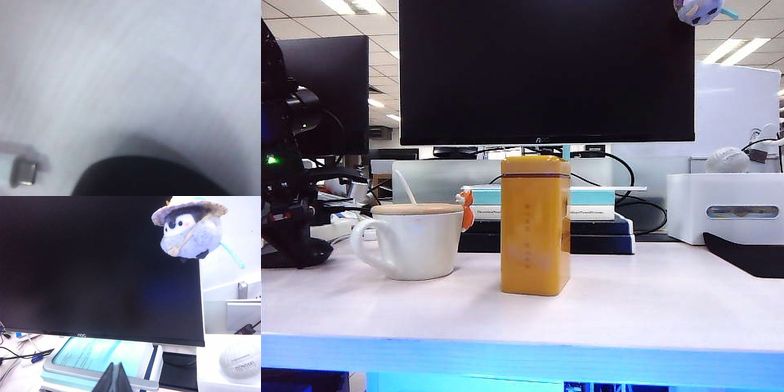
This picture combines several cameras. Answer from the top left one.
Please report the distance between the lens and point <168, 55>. roughly 98 millimetres
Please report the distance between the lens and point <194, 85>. roughly 96 millimetres
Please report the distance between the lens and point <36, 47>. roughly 113 millimetres
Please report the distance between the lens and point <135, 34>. roughly 100 millimetres
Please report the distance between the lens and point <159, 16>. roughly 97 millimetres
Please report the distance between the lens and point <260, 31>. roughly 87 millimetres
